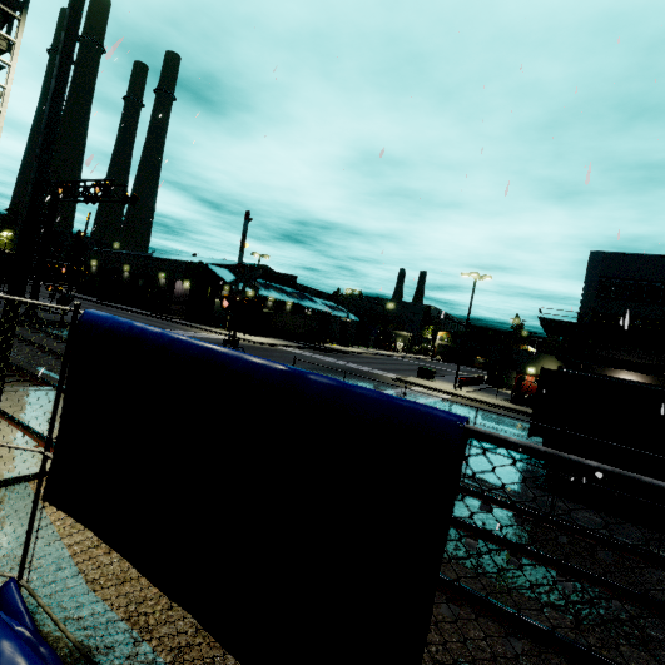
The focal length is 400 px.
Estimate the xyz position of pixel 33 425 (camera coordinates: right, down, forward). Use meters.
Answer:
(-6.50, 2.00, 8.56)

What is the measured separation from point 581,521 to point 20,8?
56.0ft

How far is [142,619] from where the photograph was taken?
14.4 ft

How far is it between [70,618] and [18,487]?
125 inches

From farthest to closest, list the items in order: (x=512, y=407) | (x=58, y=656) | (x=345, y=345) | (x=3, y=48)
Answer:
(x=345, y=345) → (x=512, y=407) → (x=3, y=48) → (x=58, y=656)

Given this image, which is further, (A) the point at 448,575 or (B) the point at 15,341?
(B) the point at 15,341

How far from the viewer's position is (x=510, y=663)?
484 centimetres

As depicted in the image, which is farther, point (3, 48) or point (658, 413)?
point (658, 413)

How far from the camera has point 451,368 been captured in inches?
2939

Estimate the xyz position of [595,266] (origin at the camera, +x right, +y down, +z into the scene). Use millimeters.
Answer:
(24272, -6209, 37717)

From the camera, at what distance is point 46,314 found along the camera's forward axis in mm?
28412

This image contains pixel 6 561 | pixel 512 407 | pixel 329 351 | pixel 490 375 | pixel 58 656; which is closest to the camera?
pixel 58 656

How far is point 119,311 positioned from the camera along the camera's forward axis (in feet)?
164

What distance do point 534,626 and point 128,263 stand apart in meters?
66.4

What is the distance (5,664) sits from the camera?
316 centimetres

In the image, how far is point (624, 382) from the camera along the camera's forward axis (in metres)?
12.4

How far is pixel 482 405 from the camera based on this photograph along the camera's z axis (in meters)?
30.5

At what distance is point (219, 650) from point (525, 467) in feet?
47.2

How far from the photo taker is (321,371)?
3078 centimetres

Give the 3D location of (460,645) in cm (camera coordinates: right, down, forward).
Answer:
(149, 367, 493)

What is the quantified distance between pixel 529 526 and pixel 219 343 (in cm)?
3045

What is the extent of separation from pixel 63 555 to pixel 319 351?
46.3 m

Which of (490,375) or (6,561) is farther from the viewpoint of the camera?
(490,375)
